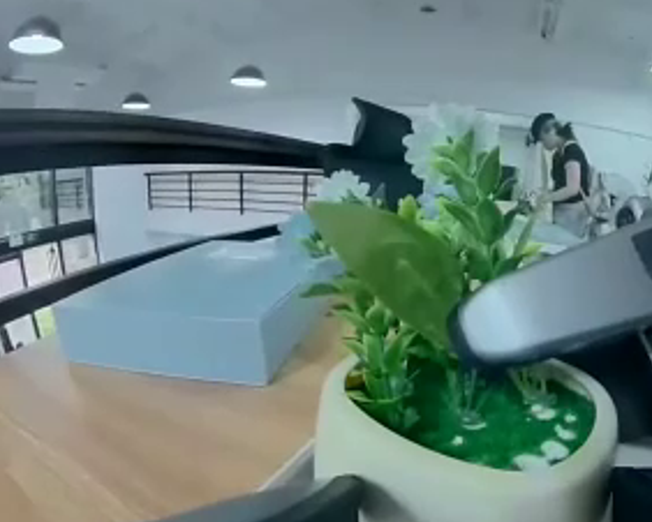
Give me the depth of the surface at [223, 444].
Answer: 23.1 centimetres from the camera.
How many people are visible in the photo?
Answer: One person
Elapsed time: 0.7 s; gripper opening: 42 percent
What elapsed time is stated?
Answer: 0.7 s
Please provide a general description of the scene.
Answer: A pale pot holding a green plant with light-coloured flowers stands in the foreground, beside a light blue box on a wooden surface. Parts of a gripper extend into the view, and one of them is against a large green leaf. In the background, a person wearing a dark cap and a dark top stands in a bright room with hanging lamps.
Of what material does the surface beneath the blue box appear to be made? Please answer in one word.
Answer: Wood
